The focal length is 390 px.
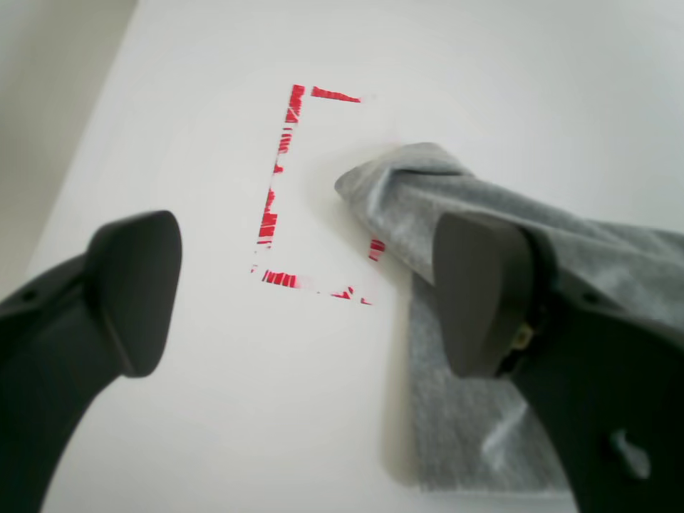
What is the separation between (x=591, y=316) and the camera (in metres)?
0.067

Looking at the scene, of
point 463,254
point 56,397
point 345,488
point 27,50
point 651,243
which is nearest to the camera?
point 56,397

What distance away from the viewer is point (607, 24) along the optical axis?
33.6 centimetres

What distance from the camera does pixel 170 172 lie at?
260 millimetres

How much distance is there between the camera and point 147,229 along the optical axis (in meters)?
0.089

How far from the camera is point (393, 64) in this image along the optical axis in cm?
30.7

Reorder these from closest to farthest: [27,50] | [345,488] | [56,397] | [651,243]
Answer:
1. [56,397]
2. [345,488]
3. [651,243]
4. [27,50]

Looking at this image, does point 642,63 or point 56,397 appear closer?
point 56,397

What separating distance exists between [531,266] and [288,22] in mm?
318

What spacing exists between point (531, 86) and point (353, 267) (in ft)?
0.669

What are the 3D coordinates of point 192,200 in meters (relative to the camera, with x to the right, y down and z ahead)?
(-0.101, -0.038, 0.256)

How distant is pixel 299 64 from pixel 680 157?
28.8 cm

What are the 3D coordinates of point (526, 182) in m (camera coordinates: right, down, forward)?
(0.129, -0.051, 0.280)

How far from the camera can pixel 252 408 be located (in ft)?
0.714

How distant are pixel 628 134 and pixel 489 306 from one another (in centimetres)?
30.4

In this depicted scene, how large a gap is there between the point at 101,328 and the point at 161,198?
0.201 m

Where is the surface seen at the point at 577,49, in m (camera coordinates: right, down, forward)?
(0.189, -0.167, 0.324)

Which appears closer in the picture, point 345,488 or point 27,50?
point 345,488

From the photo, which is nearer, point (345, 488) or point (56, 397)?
point (56, 397)

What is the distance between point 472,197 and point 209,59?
0.222 m

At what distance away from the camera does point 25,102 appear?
1.338ft

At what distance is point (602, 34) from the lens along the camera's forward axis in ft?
1.089

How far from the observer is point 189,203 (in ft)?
0.835
